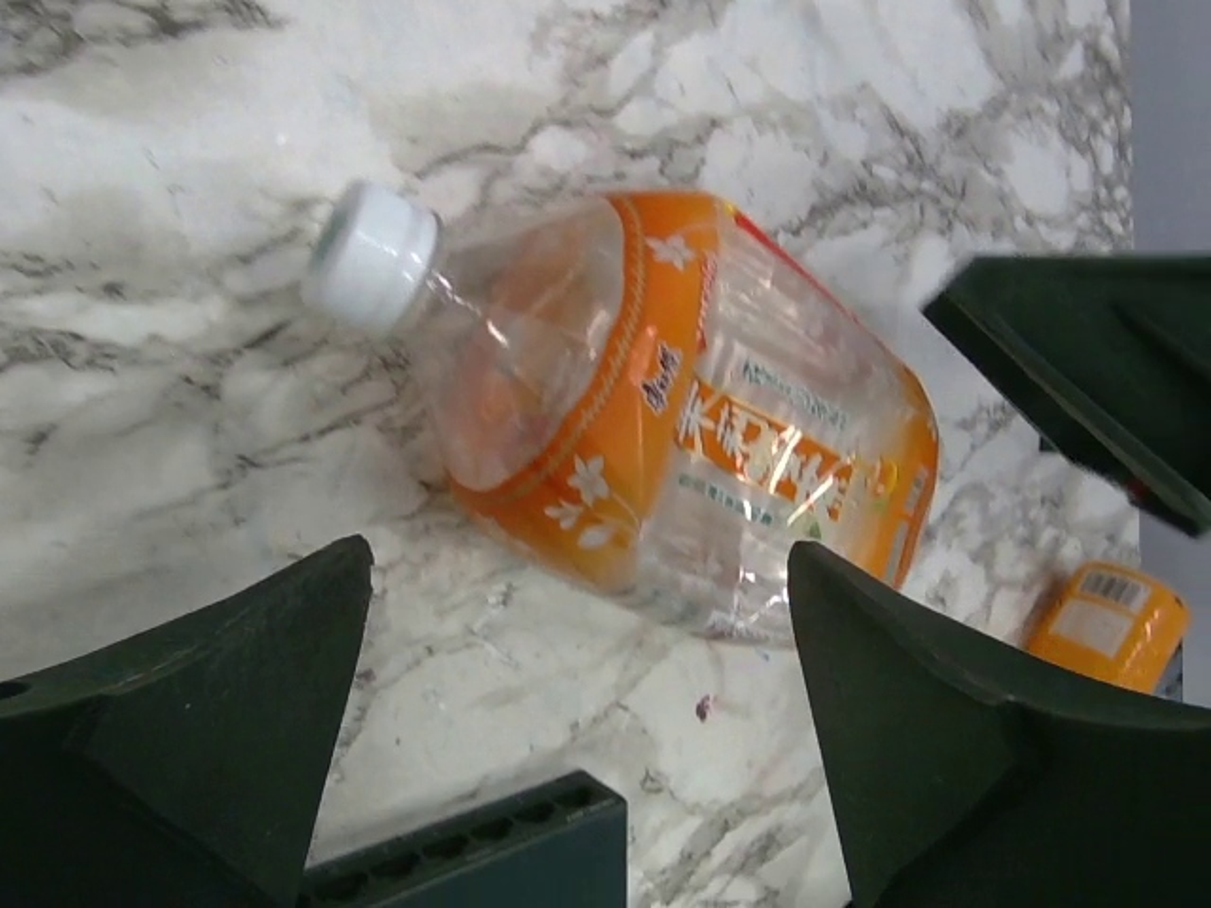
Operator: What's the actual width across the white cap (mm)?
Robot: about 21 mm
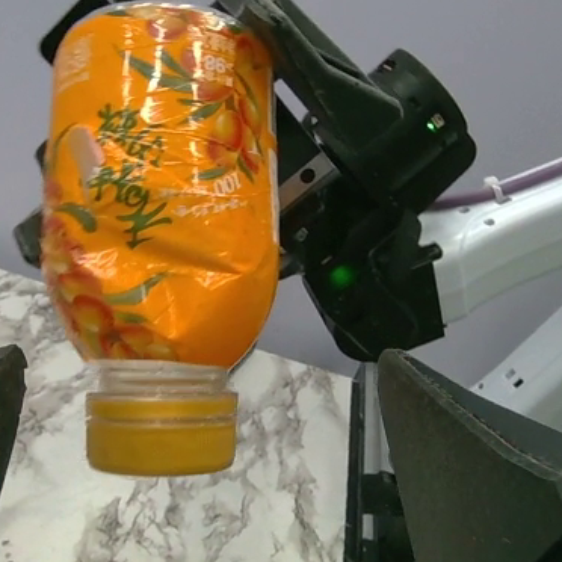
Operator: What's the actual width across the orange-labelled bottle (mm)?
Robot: about 61 mm
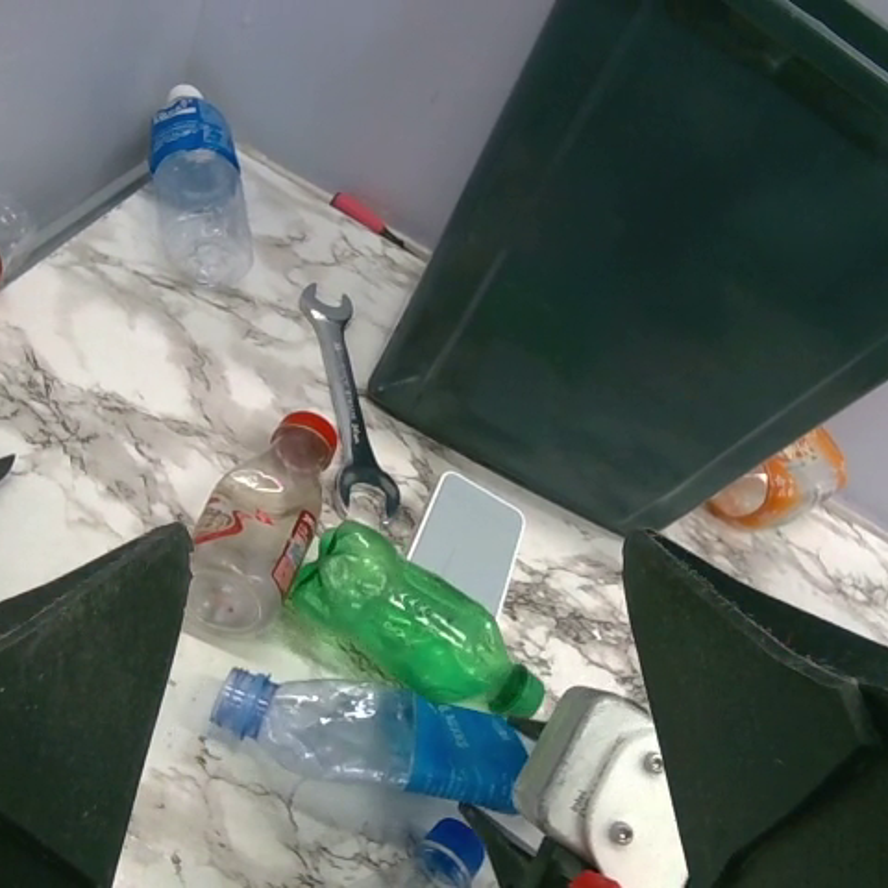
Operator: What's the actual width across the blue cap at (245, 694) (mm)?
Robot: about 23 mm
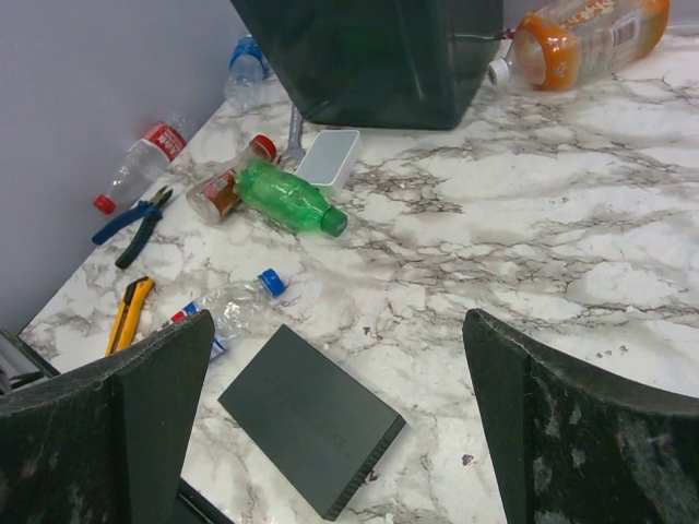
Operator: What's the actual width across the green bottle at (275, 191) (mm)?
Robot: about 56 mm
